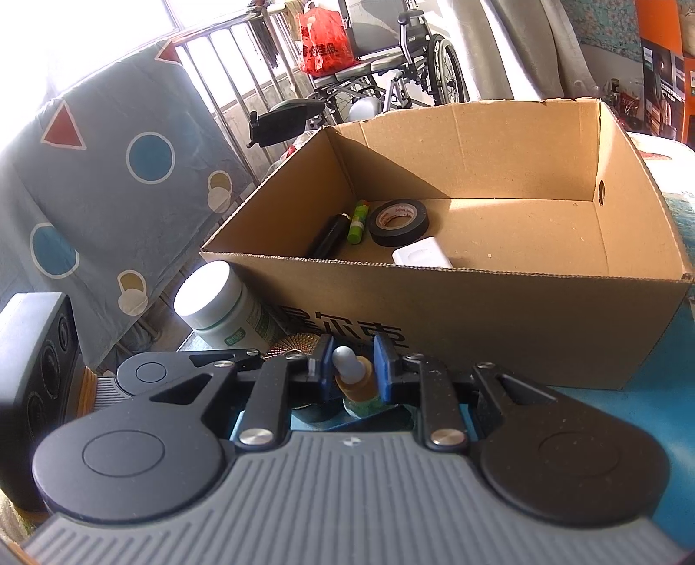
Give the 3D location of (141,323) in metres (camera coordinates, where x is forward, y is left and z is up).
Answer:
(1.143, 0.885, -0.248)

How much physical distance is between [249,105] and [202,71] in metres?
0.344

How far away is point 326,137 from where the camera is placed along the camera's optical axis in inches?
14.49

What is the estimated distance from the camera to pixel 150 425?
0.170ft

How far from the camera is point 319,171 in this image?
14.20 inches

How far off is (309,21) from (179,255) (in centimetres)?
115.3

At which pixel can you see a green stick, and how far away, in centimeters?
[357,221], 36.8 centimeters

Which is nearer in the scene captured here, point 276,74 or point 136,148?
point 136,148

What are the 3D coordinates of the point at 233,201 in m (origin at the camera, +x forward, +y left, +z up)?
(1.460, 0.564, 0.301)

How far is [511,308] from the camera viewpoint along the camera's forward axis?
138 millimetres

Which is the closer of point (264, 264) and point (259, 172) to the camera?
point (264, 264)

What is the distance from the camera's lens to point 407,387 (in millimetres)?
90

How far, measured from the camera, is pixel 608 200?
0.718ft

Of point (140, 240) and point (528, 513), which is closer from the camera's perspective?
point (528, 513)

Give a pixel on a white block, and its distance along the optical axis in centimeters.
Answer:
[421, 256], 27.8 centimeters

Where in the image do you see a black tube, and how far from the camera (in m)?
[328,236], 0.369 m

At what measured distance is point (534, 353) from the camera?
0.512ft

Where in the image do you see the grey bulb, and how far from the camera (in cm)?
[347, 362], 12.7 cm

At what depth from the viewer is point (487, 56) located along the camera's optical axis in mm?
970

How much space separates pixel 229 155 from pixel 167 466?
5.146 ft

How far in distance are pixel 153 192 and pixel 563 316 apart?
4.505ft

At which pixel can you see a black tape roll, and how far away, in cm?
[399,221], 36.2 cm
